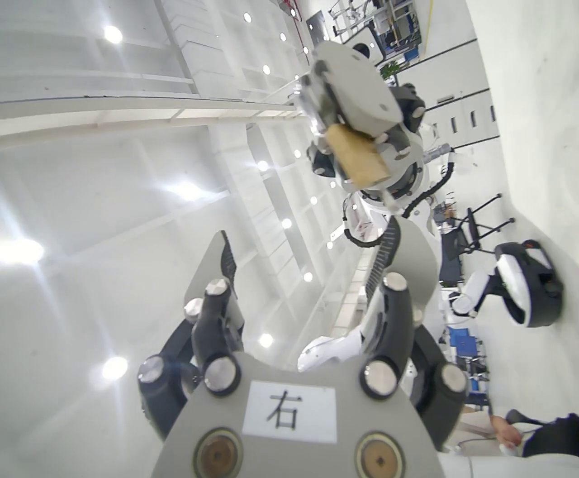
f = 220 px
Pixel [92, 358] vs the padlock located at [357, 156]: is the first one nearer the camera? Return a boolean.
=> false
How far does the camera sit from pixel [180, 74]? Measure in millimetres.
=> ~3448 millimetres
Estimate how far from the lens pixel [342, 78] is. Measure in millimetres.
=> ~104 millimetres
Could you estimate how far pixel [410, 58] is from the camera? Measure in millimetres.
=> ~4524 millimetres
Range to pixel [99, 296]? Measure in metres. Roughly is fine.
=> ~2.31 metres
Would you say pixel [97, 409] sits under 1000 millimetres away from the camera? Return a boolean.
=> false
